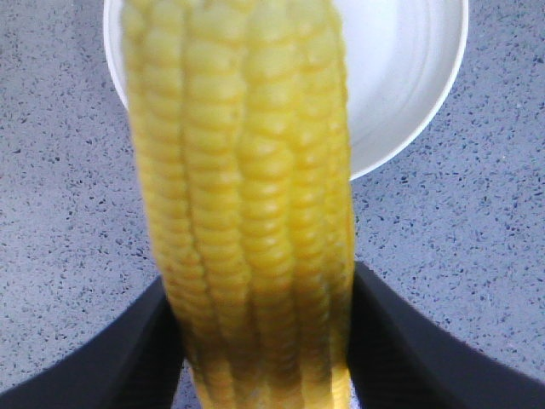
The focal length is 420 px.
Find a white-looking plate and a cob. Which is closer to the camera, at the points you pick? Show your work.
White-looking plate: at (421, 102), depth ≈ 22.7 cm
Cob: at (248, 188), depth ≈ 7.6 cm
Compare the depths: 7.6 < 22.7
Closer: cob
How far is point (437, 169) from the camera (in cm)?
24.1
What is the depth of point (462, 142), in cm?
24.1
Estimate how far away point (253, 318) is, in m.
0.088
